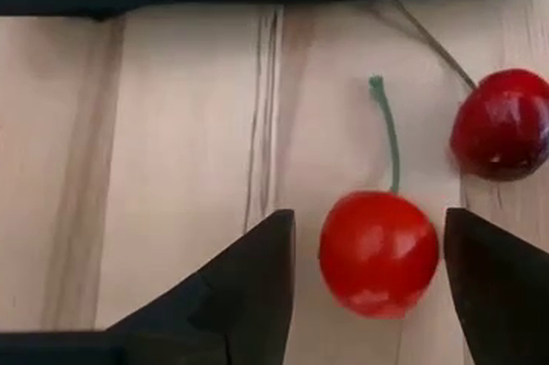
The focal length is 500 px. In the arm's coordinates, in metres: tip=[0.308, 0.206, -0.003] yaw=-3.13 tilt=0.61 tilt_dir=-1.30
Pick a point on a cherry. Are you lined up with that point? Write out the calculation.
Cherry: at (376, 249)
Going straight down, the gripper lands at: (377, 229)
Error right in the picture: about 0.001 m
Error up in the picture: about -0.004 m
Picture right, in the arm's axes = (cos(yaw), sin(yaw)) = (cos(-3.13), sin(-3.13)) = (-1.000, -0.012)
Picture up, in the arm's axes = (-sin(yaw), cos(yaw)) = (0.012, -1.000)
Move = error right * picture right + error up * picture up = 0.001 * (-1.000, -0.012) + (-0.004) * (0.012, -1.000) = (-0.001, 0.004) m
Target = tip + move = (0.308, 0.206) + (-0.001, 0.004) = (0.307, 0.210) m
Length of the move = sqrt((-0.001)^2 + 0.004^2) = 0.004 m
Lined up (within 0.02 m)? 0.004 < 0.02, so yes
